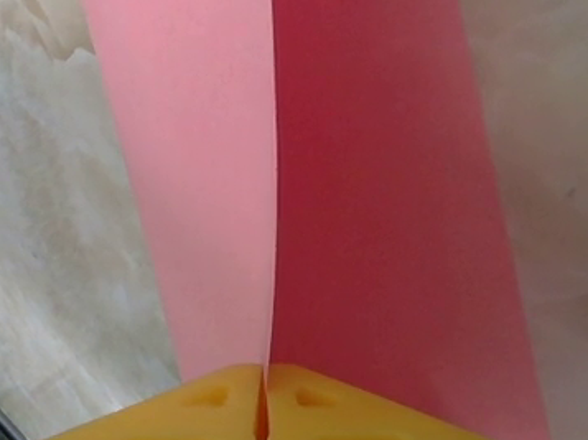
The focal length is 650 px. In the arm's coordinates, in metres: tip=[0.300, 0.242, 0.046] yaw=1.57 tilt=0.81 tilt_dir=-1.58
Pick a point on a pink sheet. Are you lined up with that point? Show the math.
Pink sheet: at (389, 269)
Where the gripper would land, going straight down: (403, 290)
Offset right in the picture: about -0.003 m
Offset up in the picture: about 0.003 m
Picture right, in the arm's axes = (cos(yaw), sin(yaw)) = (cos(1.57), sin(1.57)) = (0.001, 1.000)
Picture up, in the arm's axes = (-sin(yaw), cos(yaw)) = (-1.000, 0.001)
Move = offset right * picture right + offset up * picture up = -0.003 * (0.001, 1.000) + 0.003 * (-1.000, 0.001) = (-0.003, -0.003) m
New position = tip + move = (0.300, 0.242) + (-0.003, -0.003) = (0.297, 0.239) m
Length of the move = sqrt((-0.003)^2 + (-0.003)^2) = 0.004 m
Lined up (within 0.02 m)? 0.004 < 0.02, so yes
